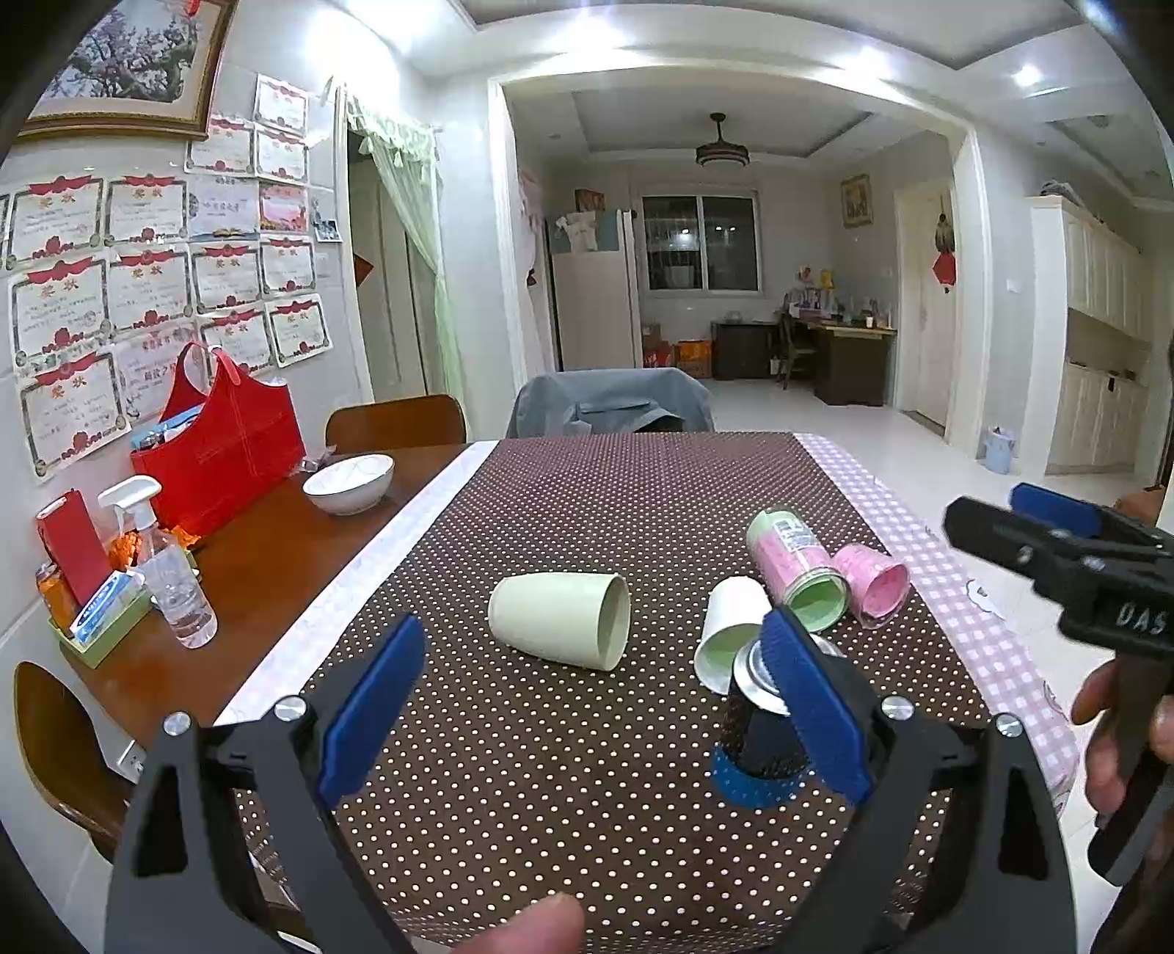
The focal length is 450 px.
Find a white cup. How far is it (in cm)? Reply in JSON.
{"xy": [560, 617], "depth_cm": 33.1}
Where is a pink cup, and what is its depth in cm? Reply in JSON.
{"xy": [878, 581], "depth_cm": 34.2}
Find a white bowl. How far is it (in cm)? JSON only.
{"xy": [348, 494], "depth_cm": 64.3}
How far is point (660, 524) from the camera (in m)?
0.568
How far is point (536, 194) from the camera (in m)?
3.114
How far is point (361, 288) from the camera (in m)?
2.117
